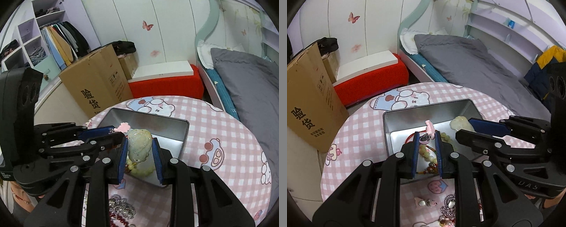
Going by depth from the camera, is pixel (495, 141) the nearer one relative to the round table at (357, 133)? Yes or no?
Yes.
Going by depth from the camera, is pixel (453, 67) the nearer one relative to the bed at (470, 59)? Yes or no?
Yes.
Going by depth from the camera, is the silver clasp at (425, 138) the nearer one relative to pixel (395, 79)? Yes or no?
Yes.
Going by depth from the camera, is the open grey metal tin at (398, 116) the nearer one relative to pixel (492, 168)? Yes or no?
No.
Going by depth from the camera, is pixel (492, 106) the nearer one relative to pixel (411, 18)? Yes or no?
Yes.
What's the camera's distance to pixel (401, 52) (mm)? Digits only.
1090
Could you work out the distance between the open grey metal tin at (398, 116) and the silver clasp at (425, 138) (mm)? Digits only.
58
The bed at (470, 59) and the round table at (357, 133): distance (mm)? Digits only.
1041
